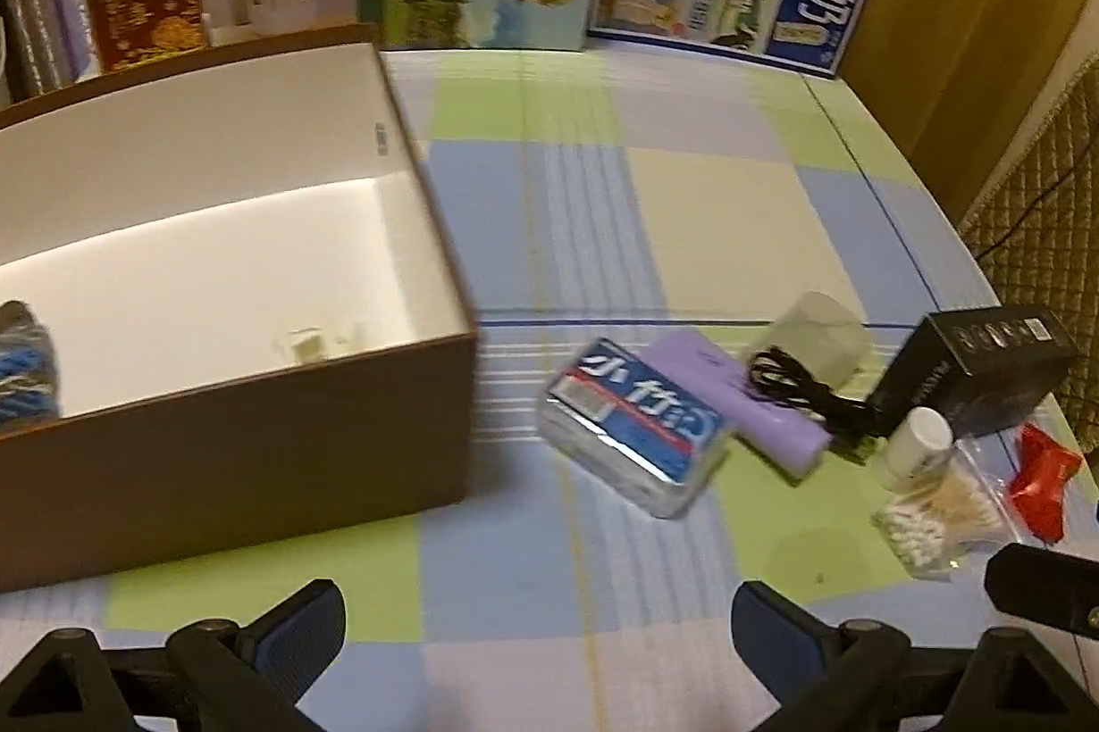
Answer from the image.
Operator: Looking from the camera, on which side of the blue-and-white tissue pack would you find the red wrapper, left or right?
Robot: right
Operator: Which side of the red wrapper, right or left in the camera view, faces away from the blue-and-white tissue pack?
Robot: right
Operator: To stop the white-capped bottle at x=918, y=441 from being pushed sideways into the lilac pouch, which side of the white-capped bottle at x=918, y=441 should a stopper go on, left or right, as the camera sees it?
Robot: left
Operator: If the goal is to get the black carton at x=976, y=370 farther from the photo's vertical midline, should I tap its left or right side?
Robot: left
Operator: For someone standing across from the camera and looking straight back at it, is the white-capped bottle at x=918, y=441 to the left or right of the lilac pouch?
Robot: left
